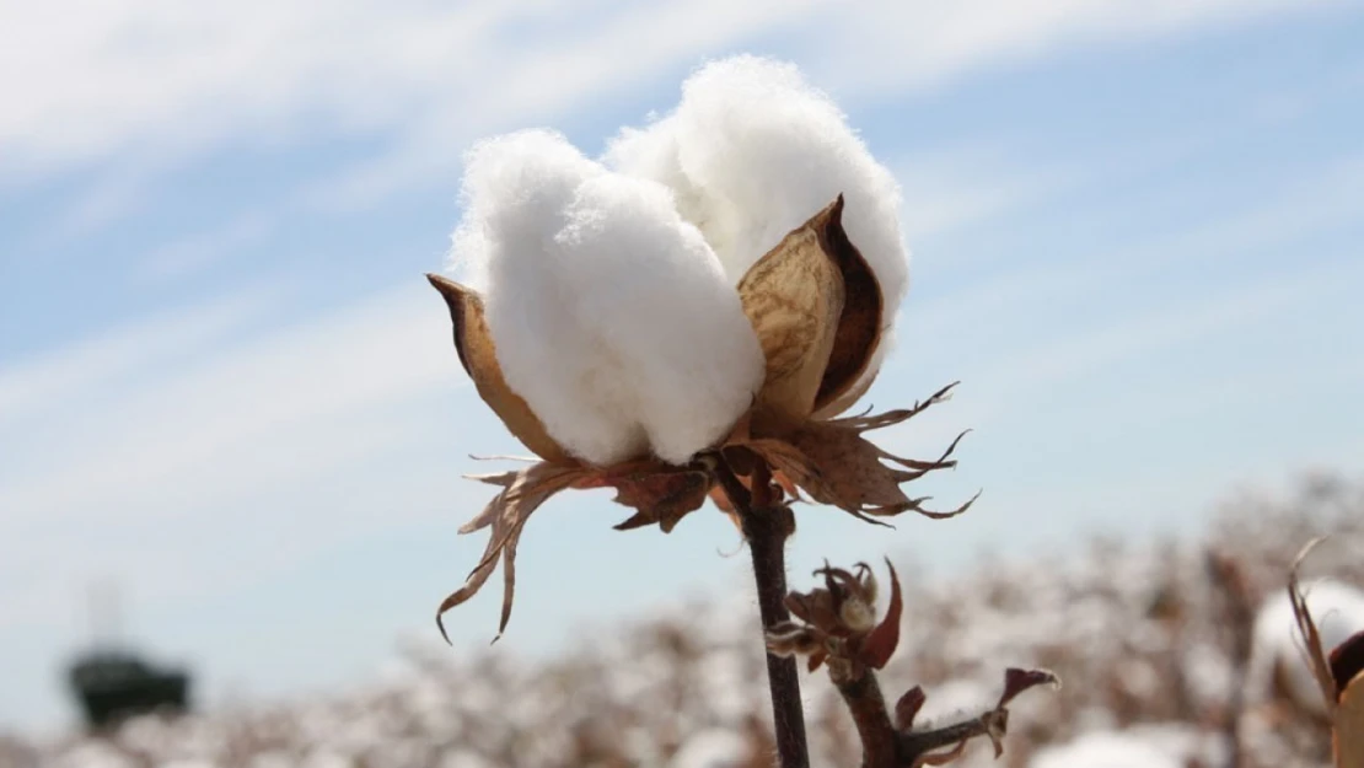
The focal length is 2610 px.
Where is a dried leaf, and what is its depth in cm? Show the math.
Position in the image: (855, 462)
Endpoints: (746, 446), (972, 498)
Apparent size = √((972 - 746)² + (498 - 446)²) = 232 px
Actual size ≈ 3.1 cm
Depth = focal length · actual size / apparent size = 2610 · 3.1 / 232 = 34.9 cm
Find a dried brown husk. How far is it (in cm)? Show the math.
Position in the image: (776, 433)
Endpoints: (481, 478), (951, 387)
Apparent size = √((951 - 481)² + (478 - 387)²) = 479 px
Actual size ≈ 6.4 cm
Depth = focal length · actual size / apparent size = 2610 · 6.4 / 479 = 34.9 cm
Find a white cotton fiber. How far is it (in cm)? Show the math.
Position in the image: (605, 304)
Endpoints: (482, 145), (710, 442)
Apparent size = √((710 - 482)² + (442 - 145)²) = 374 px
Actual size ≈ 4.9 cm
Depth = focal length · actual size / apparent size = 2610 · 4.9 / 374 = 34.2 cm
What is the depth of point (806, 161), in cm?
35.0
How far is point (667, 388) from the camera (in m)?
0.336
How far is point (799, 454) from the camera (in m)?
0.345
